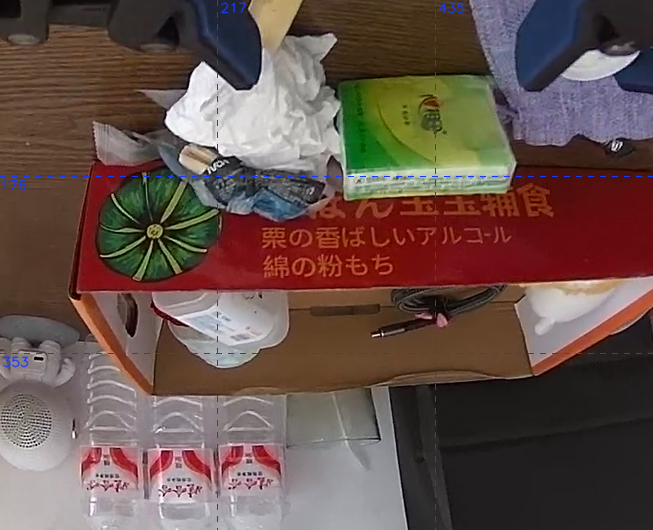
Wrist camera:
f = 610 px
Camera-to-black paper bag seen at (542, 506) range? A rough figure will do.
About 471 mm from the camera.

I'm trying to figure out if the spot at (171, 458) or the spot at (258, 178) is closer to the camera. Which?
The closer one is the spot at (258, 178).

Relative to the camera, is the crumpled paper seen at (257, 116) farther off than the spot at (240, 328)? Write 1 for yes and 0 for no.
0

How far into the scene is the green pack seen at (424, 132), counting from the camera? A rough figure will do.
It's 228 mm away.

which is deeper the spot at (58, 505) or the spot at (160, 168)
The spot at (58, 505) is the farther one.

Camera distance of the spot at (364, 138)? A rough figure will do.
Maybe 227 mm.

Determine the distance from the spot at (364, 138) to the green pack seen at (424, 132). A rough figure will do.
Around 24 mm, point to point.

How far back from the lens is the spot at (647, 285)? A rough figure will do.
It's about 338 mm away.

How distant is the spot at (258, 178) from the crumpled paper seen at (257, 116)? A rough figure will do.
It comes to 35 mm.

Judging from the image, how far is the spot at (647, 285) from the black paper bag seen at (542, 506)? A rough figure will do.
It's about 239 mm.

